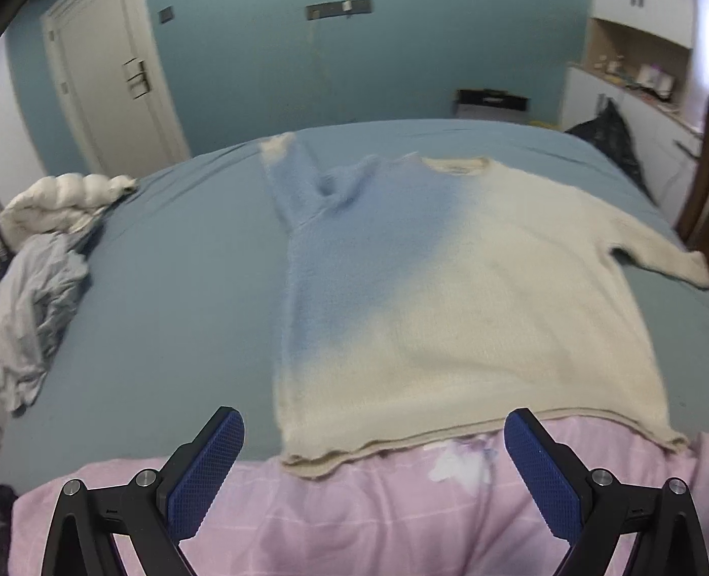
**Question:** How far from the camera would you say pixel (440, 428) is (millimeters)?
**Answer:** 234 mm, roughly.

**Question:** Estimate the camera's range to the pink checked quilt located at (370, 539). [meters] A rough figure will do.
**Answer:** That's 0.17 m.

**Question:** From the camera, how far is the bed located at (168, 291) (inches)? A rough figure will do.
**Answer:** 19 in, roughly.

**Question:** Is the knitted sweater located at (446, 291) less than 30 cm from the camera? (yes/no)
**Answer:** No

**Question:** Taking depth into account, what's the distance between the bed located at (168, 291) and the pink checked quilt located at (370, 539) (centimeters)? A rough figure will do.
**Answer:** It's about 50 cm.

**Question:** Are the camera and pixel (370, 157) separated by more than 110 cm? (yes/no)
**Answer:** No

